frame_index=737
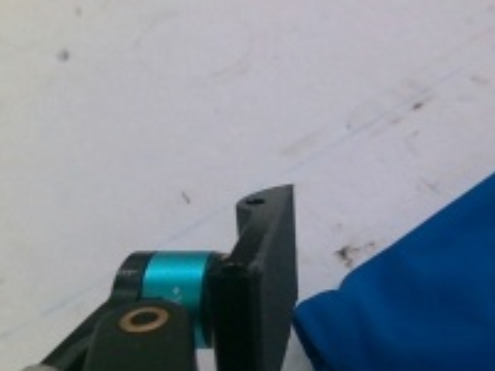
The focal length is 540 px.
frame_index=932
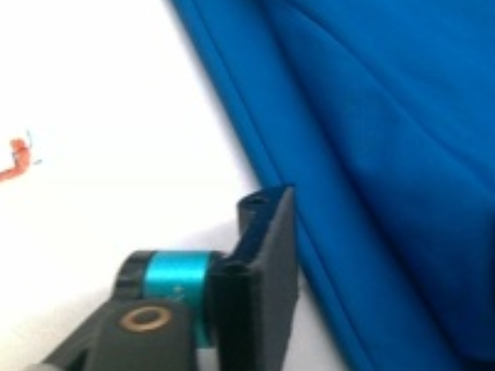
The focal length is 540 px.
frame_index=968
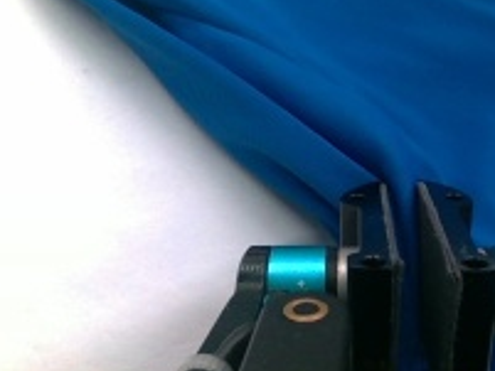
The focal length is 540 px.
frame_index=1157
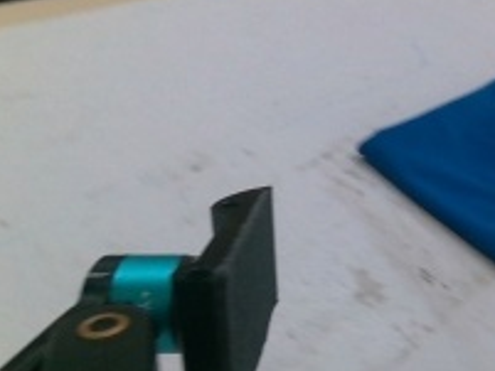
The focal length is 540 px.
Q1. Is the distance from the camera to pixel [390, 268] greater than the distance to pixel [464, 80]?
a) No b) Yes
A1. a) No

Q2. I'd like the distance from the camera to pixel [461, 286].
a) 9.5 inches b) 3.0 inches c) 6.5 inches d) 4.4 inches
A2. a) 9.5 inches

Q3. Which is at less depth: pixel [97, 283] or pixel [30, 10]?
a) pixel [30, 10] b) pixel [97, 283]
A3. b) pixel [97, 283]

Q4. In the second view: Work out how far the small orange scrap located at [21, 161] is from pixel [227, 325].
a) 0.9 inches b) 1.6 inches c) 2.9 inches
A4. c) 2.9 inches

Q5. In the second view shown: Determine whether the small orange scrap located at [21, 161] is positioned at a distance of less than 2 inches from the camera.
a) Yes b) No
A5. b) No

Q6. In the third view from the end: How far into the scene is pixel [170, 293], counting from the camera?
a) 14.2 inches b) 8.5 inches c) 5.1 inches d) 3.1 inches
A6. d) 3.1 inches

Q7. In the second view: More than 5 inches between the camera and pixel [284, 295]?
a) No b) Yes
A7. a) No

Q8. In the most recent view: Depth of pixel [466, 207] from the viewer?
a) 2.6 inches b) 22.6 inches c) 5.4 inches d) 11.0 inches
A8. d) 11.0 inches

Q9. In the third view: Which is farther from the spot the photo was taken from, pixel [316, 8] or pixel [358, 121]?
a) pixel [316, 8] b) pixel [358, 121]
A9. a) pixel [316, 8]

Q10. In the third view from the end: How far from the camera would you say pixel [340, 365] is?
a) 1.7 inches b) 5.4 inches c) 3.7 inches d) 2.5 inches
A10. c) 3.7 inches

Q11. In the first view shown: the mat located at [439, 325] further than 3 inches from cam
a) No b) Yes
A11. b) Yes

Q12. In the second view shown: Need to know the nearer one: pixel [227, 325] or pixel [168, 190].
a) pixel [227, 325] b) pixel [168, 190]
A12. a) pixel [227, 325]

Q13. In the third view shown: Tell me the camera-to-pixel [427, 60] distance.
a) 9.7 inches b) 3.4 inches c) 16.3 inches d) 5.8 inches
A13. d) 5.8 inches

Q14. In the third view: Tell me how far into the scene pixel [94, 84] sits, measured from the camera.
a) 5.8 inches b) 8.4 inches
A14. a) 5.8 inches

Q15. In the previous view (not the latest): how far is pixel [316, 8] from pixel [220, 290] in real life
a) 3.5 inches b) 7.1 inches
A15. a) 3.5 inches

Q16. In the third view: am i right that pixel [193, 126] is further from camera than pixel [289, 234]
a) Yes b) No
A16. a) Yes

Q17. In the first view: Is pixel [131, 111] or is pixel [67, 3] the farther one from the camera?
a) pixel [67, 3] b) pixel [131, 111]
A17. a) pixel [67, 3]

